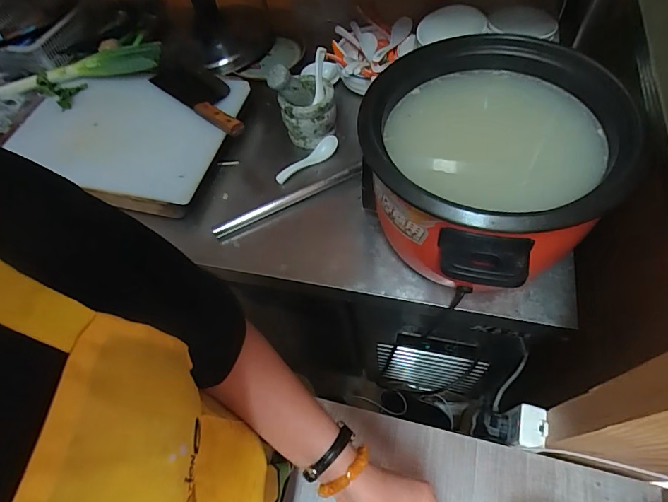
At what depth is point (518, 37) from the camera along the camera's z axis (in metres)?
0.554

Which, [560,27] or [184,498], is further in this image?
[560,27]

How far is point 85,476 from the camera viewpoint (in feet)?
0.685

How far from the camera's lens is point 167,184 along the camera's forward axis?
2.396 ft

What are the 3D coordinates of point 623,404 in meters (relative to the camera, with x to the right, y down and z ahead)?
(0.250, 0.132, 0.346)

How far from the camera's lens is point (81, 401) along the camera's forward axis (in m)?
0.214

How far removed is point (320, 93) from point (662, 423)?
2.296ft

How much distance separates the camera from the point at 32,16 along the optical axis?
42.83 inches

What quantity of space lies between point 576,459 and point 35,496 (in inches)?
23.25

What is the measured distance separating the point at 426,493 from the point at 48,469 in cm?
31.3

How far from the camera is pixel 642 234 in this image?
60.9 cm

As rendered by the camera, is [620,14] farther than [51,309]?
Yes

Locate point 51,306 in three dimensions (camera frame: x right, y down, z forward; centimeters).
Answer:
(-14.7, 2.9, 20.9)

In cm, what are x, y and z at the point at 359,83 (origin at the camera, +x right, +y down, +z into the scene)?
(5.3, -34.1, 82.1)

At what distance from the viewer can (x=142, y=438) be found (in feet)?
0.783

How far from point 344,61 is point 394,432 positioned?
2.216 feet

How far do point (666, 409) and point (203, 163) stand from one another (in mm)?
716

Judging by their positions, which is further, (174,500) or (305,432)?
(305,432)

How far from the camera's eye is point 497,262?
0.436 metres

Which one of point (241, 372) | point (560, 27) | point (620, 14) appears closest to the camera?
point (241, 372)

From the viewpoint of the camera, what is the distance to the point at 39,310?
0.206 meters

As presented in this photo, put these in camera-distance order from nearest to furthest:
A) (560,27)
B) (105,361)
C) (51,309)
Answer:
(51,309) → (105,361) → (560,27)

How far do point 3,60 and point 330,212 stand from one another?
3.278 feet
